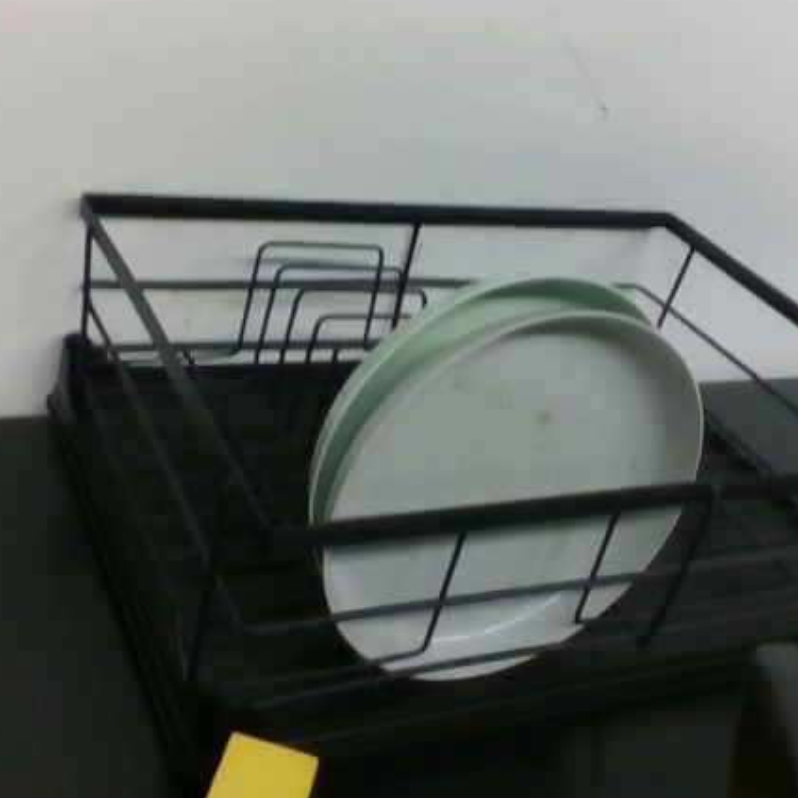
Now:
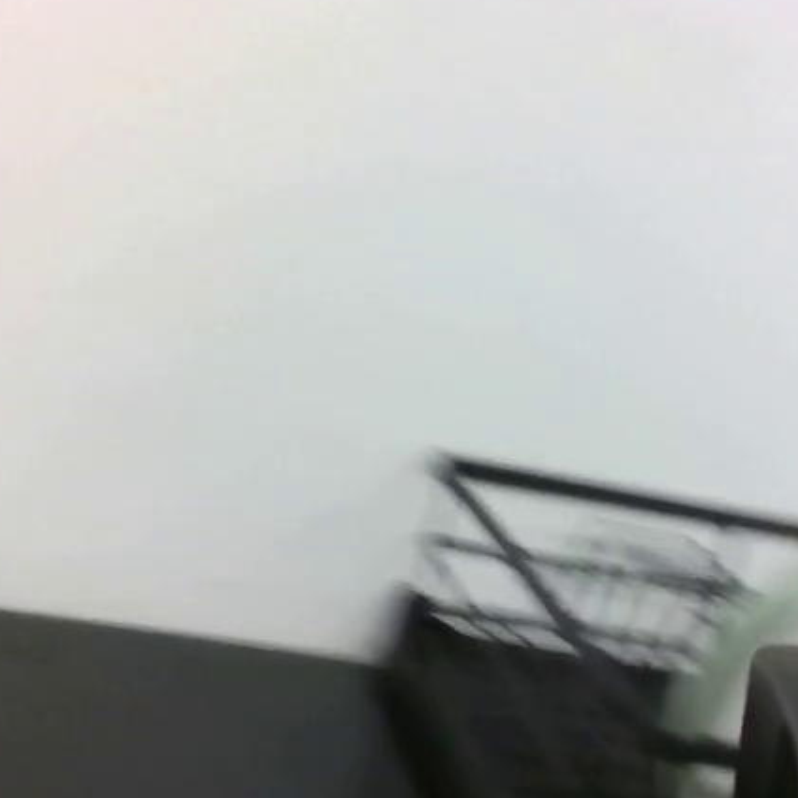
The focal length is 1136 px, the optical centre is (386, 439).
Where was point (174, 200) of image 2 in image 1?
out of view
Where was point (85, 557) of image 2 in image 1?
out of view
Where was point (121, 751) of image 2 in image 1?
out of view
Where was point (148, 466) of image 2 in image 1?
out of view
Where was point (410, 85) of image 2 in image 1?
out of view
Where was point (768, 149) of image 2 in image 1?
out of view
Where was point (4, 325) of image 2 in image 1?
out of view
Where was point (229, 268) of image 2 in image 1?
out of view
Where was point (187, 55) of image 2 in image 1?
out of view
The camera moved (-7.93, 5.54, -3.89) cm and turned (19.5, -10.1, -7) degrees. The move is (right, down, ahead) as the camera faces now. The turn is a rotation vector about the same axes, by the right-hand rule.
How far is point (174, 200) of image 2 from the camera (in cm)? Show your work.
Same point in image 1: out of view, so can't triangulate
Depth ≈ 60.4 cm
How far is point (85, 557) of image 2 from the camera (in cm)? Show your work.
Same point in image 1: out of view, so can't triangulate
Depth ≈ 66.2 cm
